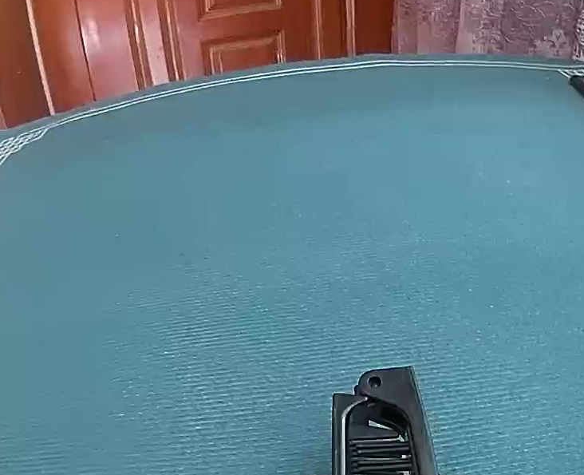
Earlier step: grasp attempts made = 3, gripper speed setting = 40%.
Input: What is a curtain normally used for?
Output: It is normally used to cover a window or opening for privacy or to block light.
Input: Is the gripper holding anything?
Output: No, nothing can be seen held in the gripper.
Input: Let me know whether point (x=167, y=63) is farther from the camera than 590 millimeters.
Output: yes
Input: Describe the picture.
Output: A black gripper part reaches in at the bottom over a mostly bare teal-green surface with pale edge lines, with reddish-brown wooden panels and a patterned pinkish-purple curtain behind.
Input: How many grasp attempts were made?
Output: 3 attempts
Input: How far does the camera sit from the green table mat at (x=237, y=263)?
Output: 232 millimeters
